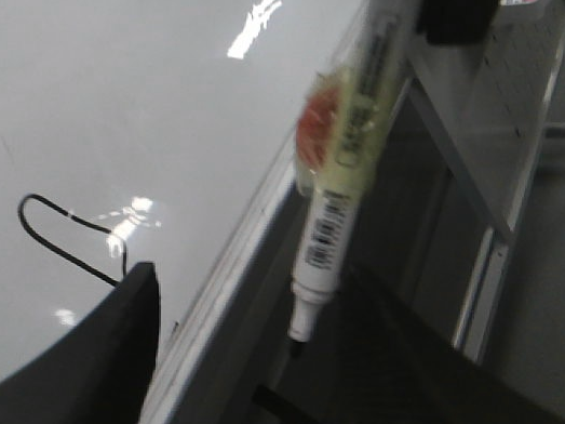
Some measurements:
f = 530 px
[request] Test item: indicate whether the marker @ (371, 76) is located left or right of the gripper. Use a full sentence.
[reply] The marker @ (371, 76) is positioned to the gripper's right.
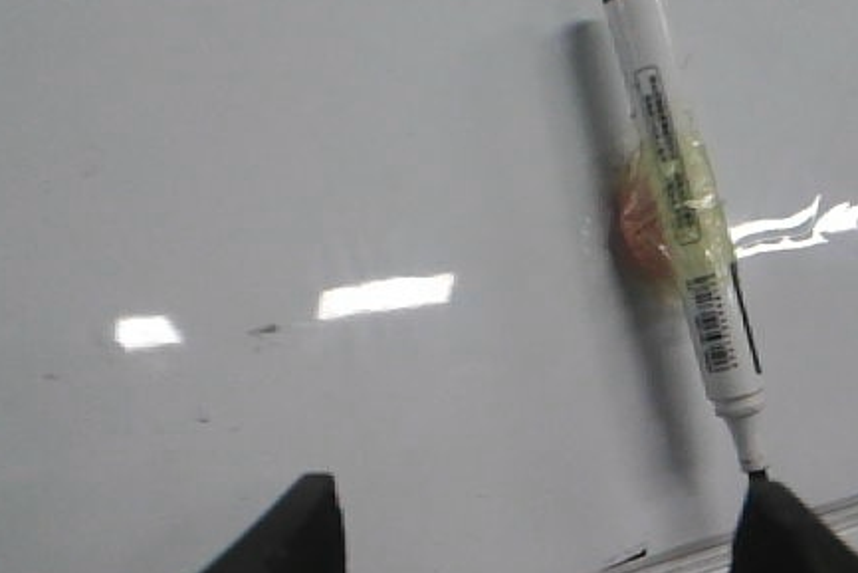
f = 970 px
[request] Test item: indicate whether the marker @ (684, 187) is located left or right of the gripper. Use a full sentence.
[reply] The marker @ (684, 187) is positioned to the gripper's right.
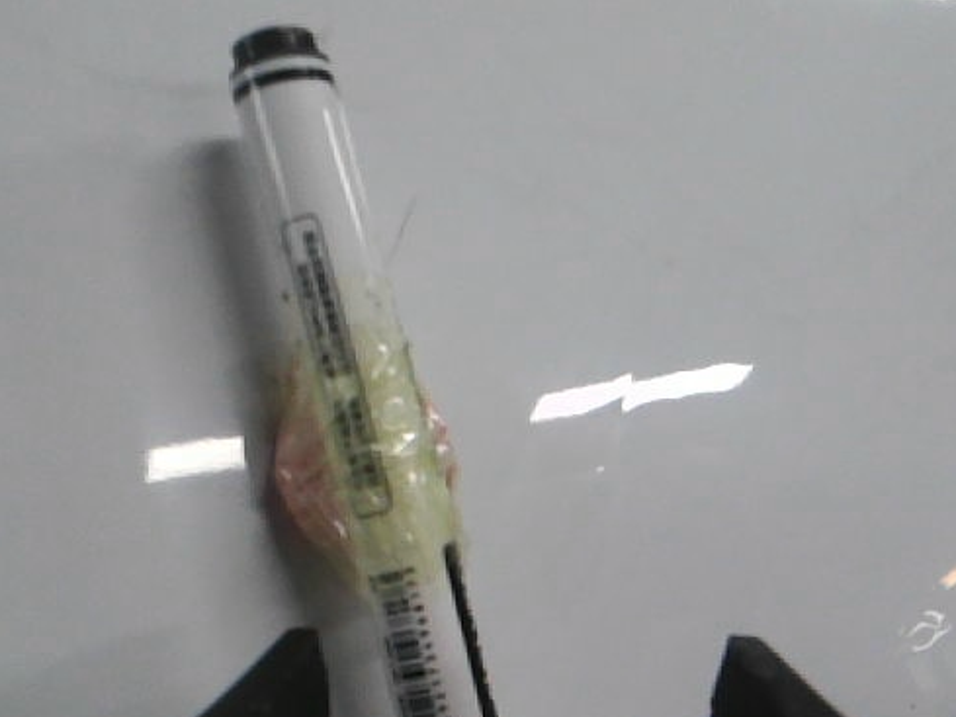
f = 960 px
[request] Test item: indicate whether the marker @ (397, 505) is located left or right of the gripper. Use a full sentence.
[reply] The marker @ (397, 505) is positioned to the gripper's left.
